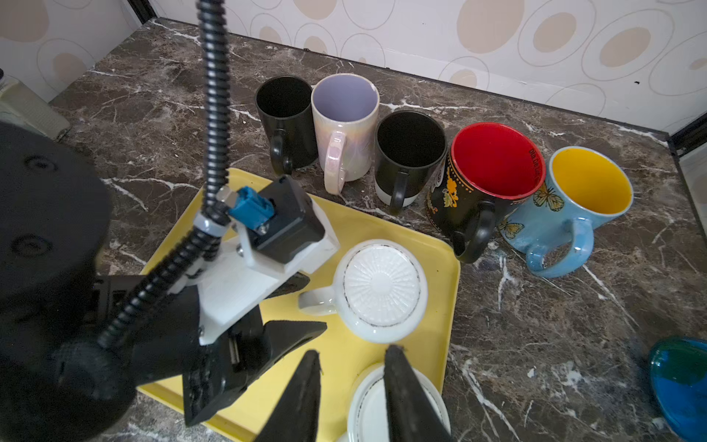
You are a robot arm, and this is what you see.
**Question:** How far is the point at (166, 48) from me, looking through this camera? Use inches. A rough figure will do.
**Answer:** 21 in

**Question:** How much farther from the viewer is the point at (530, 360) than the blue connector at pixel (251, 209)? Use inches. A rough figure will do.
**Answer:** 7 in

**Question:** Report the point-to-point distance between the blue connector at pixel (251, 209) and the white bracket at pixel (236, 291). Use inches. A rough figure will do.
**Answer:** 2 in

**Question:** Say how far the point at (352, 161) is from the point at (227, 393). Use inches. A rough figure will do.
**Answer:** 11 in

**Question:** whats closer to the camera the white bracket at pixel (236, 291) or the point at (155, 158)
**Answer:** the white bracket at pixel (236, 291)

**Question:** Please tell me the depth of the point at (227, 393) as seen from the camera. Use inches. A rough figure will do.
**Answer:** 5 in

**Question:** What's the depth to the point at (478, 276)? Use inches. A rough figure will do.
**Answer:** 13 in

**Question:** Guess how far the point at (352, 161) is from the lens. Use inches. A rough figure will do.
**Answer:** 13 in

